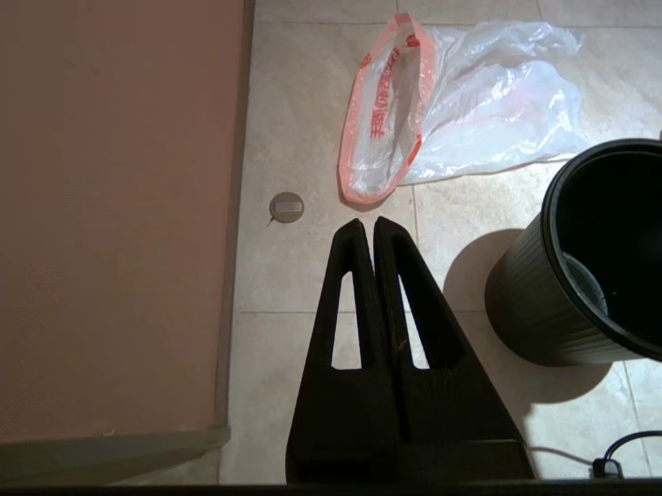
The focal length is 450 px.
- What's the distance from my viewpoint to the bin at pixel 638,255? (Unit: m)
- 0.63 m.
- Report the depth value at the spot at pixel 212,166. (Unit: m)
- 0.62 m.
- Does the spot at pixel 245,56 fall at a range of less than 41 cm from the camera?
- No.
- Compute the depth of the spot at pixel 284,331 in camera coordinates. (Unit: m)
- 0.69 m.
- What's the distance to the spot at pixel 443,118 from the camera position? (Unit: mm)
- 827 mm.
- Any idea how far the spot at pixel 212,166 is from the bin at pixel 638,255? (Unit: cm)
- 61 cm.
